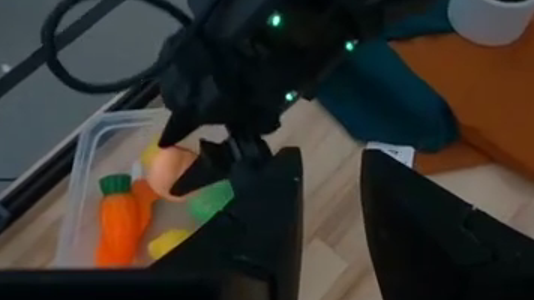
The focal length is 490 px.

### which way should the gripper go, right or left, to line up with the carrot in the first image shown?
left

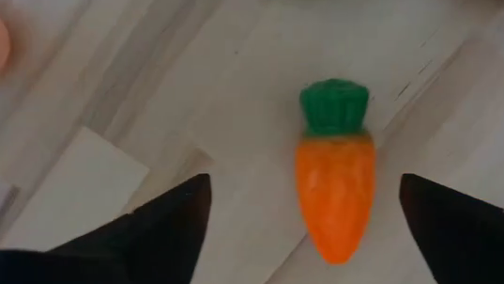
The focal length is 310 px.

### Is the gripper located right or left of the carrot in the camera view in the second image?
left

